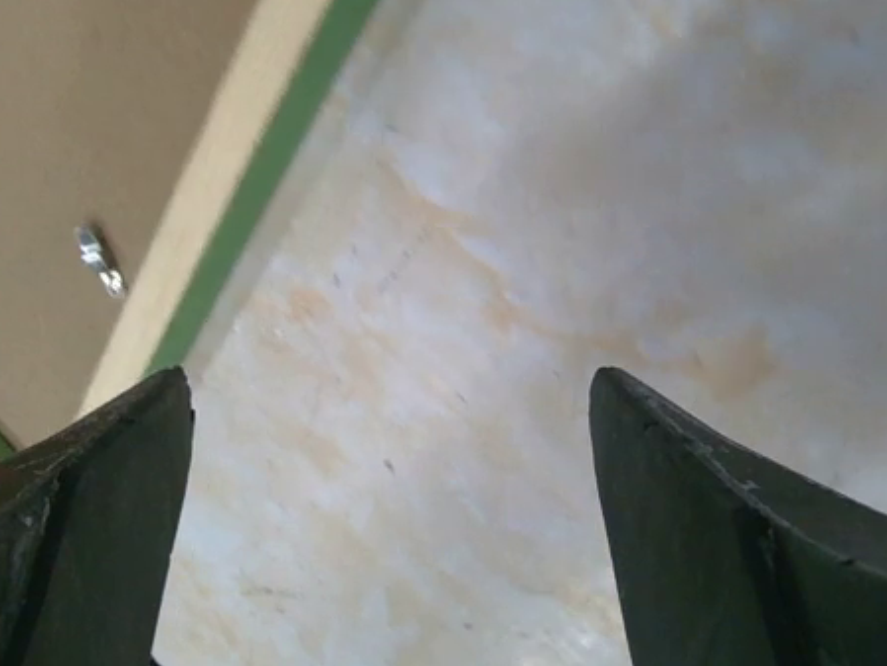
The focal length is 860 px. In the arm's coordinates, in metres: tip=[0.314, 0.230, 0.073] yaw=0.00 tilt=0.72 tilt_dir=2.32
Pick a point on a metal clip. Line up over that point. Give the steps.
Metal clip: pixel (95, 257)
Spot straight below the gripper: (524, 276)
Gap right in the picture ≈ -0.136 m
Gap up in the picture ≈ -0.019 m, ignoring height (the point only appears above the landing spot because of the viewpoint)
Picture right, in the arm's axes = (cos(yaw), sin(yaw)) = (cos(0.00), sin(0.00)) = (1.000, 0.000)
Picture up, in the arm's axes = (-sin(yaw), cos(yaw)) = (0.000, 1.000)
Move = gap right * picture right + gap up * picture up = -0.136 * (1.000, 0.000) + (-0.019) * (0.000, 1.000) = (-0.136, -0.019) m
Target = tip + move = (0.314, 0.230) + (-0.136, -0.019) = (0.178, 0.211) m
Length of the move = sqrt((-0.136)^2 + (-0.019)^2) = 0.137 m
Lined up already (within 0.02 m)? 0.137 >= 0.02, so no
